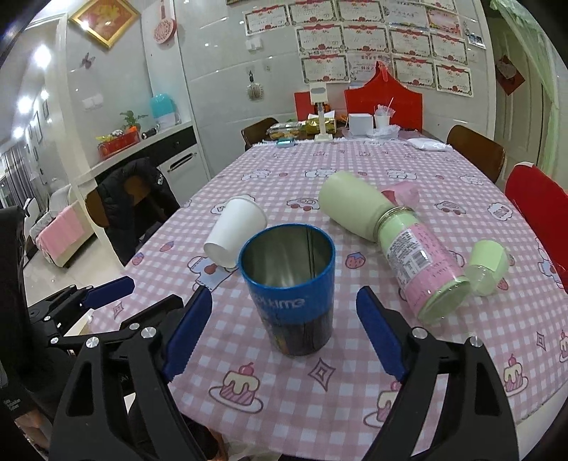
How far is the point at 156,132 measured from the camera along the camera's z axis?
1.209 m

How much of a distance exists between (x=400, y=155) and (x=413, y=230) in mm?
492

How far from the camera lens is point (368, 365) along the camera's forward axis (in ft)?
0.546

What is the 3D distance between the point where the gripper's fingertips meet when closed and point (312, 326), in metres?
0.045

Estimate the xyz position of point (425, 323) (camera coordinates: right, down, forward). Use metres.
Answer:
(0.146, 0.094, 0.175)

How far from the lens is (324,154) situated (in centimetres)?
64.8

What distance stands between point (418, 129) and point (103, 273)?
2.474 metres

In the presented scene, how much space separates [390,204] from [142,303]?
377 mm

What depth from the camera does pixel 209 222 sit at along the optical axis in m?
0.417

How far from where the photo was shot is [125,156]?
90.0 cm

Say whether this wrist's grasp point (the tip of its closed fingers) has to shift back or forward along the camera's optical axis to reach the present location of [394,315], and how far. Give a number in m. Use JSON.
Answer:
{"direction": "back", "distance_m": 0.045}

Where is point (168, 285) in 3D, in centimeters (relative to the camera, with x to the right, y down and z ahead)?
(-17.1, 8.0, 29.0)

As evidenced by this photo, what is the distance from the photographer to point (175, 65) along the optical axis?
1.099m

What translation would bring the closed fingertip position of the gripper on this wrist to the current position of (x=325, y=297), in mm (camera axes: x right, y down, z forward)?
(27, 7, 11)

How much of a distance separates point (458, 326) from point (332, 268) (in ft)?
0.603

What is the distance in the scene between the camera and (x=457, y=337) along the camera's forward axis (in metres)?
0.157

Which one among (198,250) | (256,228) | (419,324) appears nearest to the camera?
(419,324)

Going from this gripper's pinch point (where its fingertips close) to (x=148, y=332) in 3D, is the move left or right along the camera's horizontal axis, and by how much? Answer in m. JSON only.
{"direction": "left", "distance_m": 0.055}

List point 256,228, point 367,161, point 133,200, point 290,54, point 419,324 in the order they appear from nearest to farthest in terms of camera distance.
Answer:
point 419,324, point 256,228, point 367,161, point 133,200, point 290,54

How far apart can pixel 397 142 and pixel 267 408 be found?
2.844 ft

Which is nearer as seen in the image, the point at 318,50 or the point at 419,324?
the point at 419,324

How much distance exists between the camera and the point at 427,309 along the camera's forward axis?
0.158 meters

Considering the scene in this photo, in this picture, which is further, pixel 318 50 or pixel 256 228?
pixel 318 50

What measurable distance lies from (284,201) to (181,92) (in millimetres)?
1457

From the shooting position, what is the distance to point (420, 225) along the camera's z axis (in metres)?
0.213

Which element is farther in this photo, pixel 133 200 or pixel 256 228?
pixel 133 200

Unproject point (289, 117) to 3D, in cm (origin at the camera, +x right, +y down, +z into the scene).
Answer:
(4.0, -71.7, 124.4)
